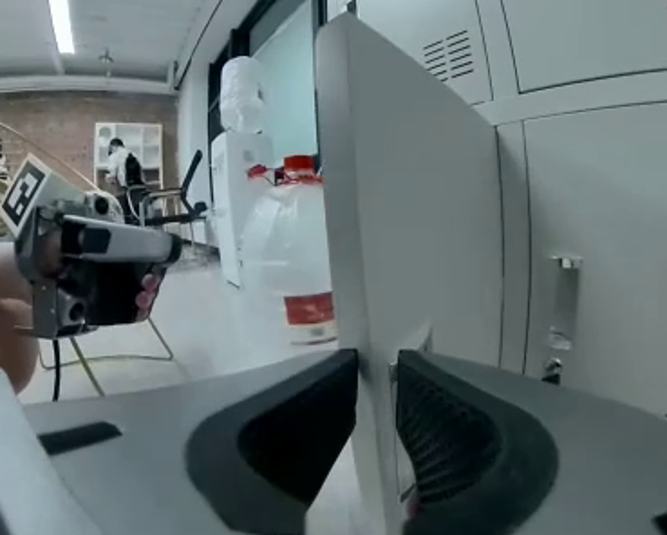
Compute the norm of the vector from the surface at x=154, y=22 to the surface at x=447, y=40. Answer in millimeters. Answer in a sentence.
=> The straight-line distance between the surface at x=154, y=22 and the surface at x=447, y=40 is 4308 mm.
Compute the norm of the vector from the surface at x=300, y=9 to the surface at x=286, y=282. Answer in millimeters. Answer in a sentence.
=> The straight-line distance between the surface at x=300, y=9 and the surface at x=286, y=282 is 2312 mm.
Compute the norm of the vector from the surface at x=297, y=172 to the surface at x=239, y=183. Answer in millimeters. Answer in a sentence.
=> The straight-line distance between the surface at x=297, y=172 and the surface at x=239, y=183 is 1022 mm.
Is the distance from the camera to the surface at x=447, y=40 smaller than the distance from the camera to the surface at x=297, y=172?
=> yes
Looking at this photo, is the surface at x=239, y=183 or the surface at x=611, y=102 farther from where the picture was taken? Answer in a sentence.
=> Between the surface at x=239, y=183 and the surface at x=611, y=102, the more distant from the lens is the surface at x=239, y=183.
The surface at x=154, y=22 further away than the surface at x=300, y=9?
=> yes
